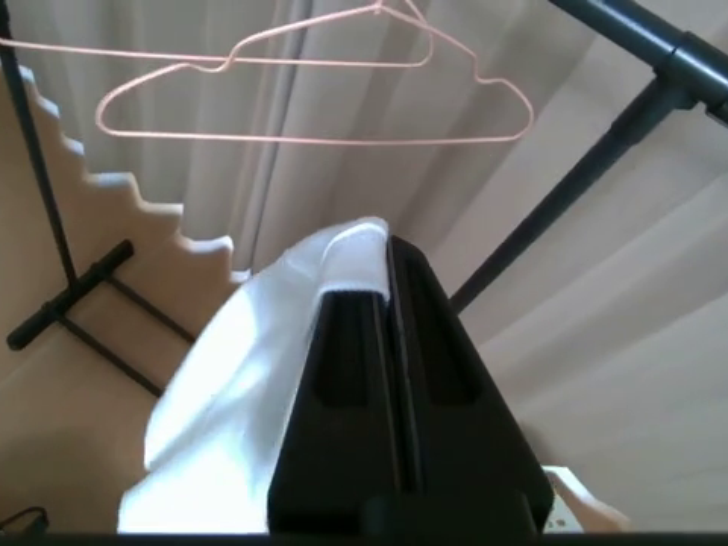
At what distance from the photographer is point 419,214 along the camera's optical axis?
104.2cm

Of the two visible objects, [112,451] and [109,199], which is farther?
[109,199]

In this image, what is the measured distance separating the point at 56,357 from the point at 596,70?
129.7 cm

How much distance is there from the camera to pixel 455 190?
3.040 ft

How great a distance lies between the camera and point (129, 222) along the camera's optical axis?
1.449 meters

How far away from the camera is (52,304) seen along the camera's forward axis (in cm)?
122.4

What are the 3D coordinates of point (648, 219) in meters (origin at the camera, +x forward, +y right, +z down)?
(0.772, 0.435, -0.083)

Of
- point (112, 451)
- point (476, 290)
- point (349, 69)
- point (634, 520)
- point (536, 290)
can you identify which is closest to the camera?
point (476, 290)

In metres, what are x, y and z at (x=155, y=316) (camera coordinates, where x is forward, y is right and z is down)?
(1.320, -0.569, 0.118)

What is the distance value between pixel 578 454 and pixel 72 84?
1.661m

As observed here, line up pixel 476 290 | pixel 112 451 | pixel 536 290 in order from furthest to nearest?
pixel 112 451 → pixel 536 290 → pixel 476 290

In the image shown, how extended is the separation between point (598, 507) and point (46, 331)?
1586 mm

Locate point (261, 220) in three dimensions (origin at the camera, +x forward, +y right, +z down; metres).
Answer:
(1.229, -0.257, -0.131)

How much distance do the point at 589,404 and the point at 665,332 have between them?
313 mm

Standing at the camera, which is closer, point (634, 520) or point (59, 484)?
point (59, 484)

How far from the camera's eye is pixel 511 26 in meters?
0.694

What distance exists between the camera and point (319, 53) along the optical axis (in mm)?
831

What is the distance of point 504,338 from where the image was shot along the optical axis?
3.715ft

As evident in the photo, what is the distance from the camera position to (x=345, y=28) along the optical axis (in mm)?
793

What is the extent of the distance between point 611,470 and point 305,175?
3.496ft

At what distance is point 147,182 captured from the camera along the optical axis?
4.570 feet

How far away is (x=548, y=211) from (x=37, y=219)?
1.456 metres

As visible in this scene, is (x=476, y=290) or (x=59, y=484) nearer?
(x=476, y=290)
